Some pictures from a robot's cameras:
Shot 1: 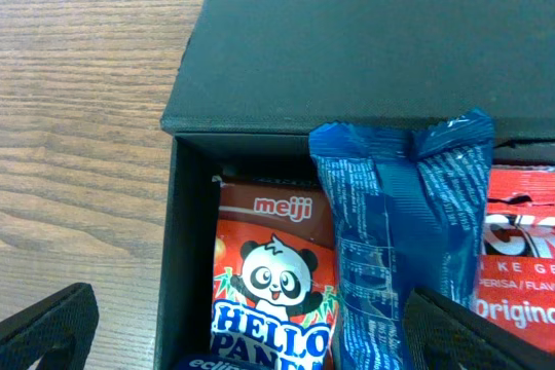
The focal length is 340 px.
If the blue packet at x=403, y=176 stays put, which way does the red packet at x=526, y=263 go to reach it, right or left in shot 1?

left

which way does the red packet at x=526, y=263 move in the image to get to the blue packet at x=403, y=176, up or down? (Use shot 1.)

up

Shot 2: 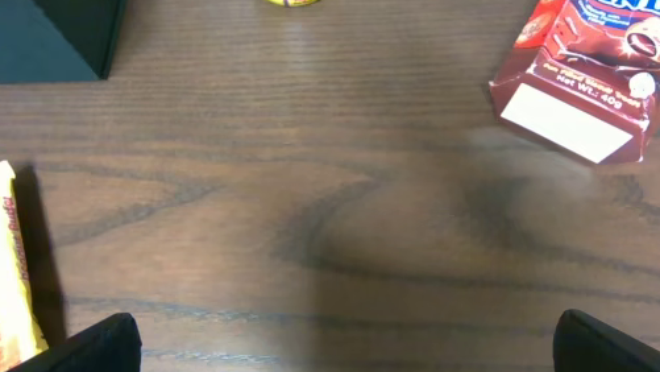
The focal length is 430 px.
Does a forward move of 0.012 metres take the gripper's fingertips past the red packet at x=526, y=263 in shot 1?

No

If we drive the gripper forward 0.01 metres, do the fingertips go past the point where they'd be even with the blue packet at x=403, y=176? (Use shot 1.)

No

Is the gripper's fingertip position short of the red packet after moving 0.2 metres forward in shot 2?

No

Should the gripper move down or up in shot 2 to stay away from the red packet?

down

